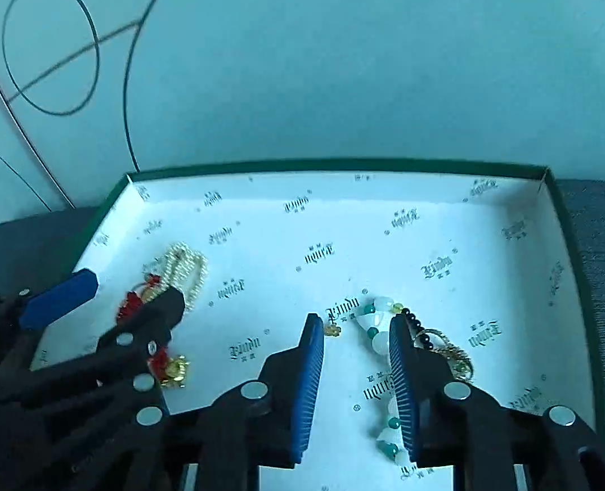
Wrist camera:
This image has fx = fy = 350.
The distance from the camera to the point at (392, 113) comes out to 238 millimetres.
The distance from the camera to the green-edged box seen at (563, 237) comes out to 147 millimetres.
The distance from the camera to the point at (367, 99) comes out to 233 millimetres.
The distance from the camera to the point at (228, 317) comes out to 200 millimetres.
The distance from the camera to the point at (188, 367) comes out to 185 millimetres.
